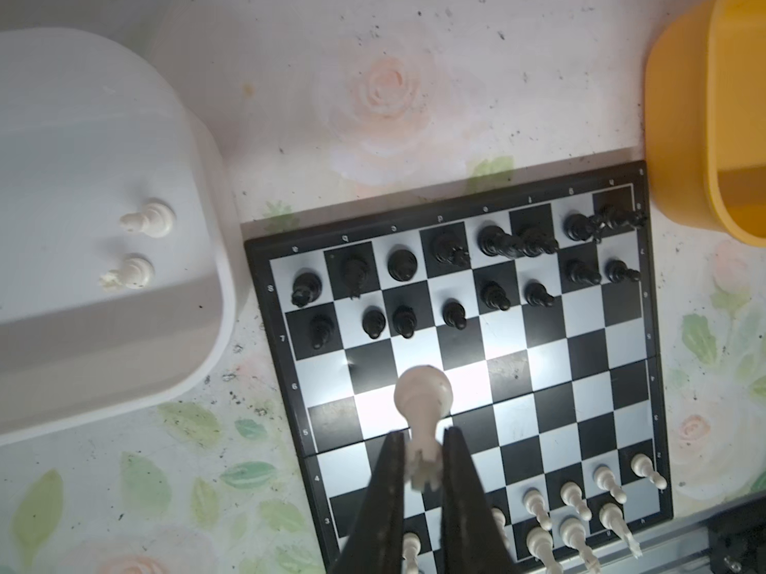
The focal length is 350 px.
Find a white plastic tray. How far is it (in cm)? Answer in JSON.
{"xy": [77, 341], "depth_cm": 21.9}
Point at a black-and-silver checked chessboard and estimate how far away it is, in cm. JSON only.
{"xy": [546, 384], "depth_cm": 26.0}
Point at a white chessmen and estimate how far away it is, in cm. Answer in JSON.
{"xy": [574, 493], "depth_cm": 26.5}
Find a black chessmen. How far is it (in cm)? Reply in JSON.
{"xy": [402, 264], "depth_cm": 22.7}
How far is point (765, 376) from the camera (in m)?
0.31
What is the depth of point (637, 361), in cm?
27.1
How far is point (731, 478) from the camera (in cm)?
32.1
